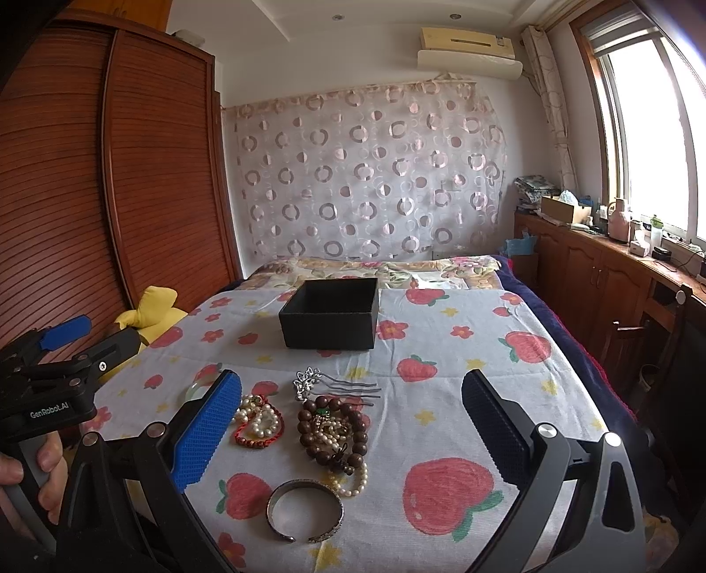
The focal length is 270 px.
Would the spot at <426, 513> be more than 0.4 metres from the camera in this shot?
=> No
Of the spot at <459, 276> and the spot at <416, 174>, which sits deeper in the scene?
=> The spot at <416, 174>
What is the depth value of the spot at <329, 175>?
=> 2.05 metres
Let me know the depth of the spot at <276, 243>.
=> 2.34 metres
